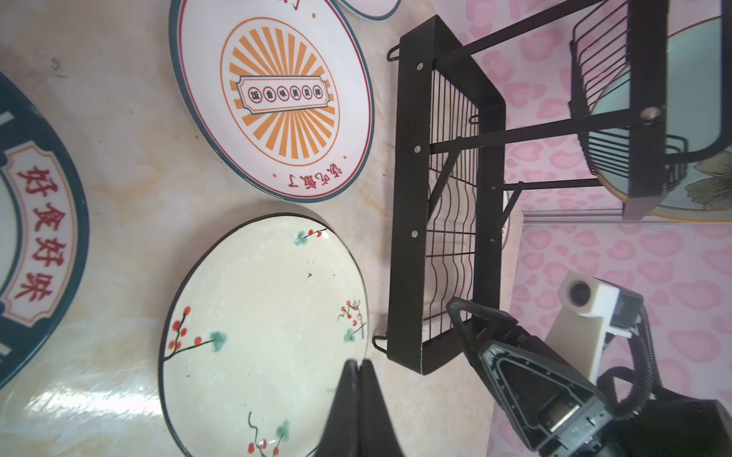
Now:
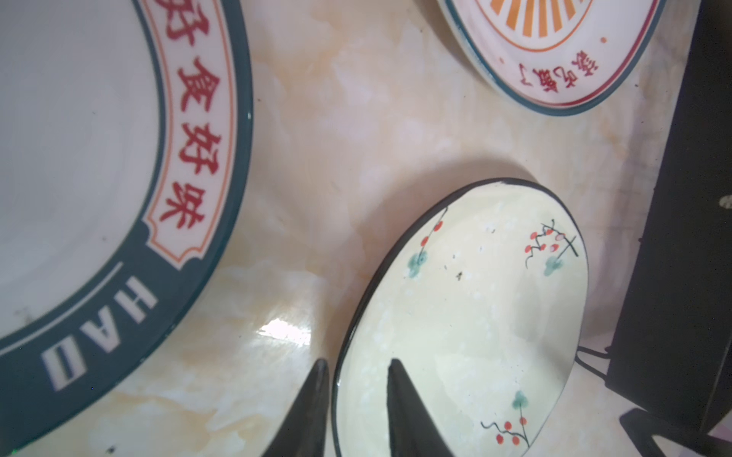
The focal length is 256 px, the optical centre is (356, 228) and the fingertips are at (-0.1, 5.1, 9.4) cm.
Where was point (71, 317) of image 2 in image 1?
out of view
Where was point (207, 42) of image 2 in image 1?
[56, 194]
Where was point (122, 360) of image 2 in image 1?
out of view
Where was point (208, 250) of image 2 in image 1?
[54, 312]
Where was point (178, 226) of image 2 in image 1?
[30, 300]
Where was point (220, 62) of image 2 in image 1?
[65, 204]
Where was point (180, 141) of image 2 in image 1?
[34, 248]
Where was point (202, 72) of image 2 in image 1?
[52, 210]
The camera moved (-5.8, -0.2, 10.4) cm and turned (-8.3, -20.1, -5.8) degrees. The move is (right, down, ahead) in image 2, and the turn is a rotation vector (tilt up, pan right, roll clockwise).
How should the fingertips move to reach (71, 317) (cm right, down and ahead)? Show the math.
Same point in image 1: out of view, so can't triangulate
Estimated depth ~ 8.0 cm
Right of the camera ~ -8.9 cm
Down from the camera ~ 2.6 cm
Offset = (right, down, depth) - fingertips = (-8.9, 2.6, 8.0) - (-0.1, 5.1, 9.4) = (-8.8, -2.5, -1.4) cm
Would the fingertips close on that exact spot? no
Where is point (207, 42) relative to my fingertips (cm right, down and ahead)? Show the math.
Same point in image 1: (56, 194)
Lens distortion: small
Without the rotation = (56, 194) rotated by (8.3, 20.1, 5.8) degrees = (211, 149)
Disparity in y = 149 - 42 = 107 px
Pixels from centre = 149 - 228 = -79 px
Depth = (focal length * move down - pixels from centre * move ahead) / disparity = (256 * (-0.2) - (-79) * 10.4) / 107 = (-51.2 - (-821.6)) / 107 = 770.4 / 107 = 7.2 cm
Right of the camera ~ -4.2 cm
Down from the camera ~ -4.9 cm
Offset = (right, down, depth) - fingertips = (-4.2, -4.9, 7.2) - (-0.1, 5.1, 9.4) = (-4.1, -10.0, -2.2) cm
Would the fingertips close on that exact spot? no
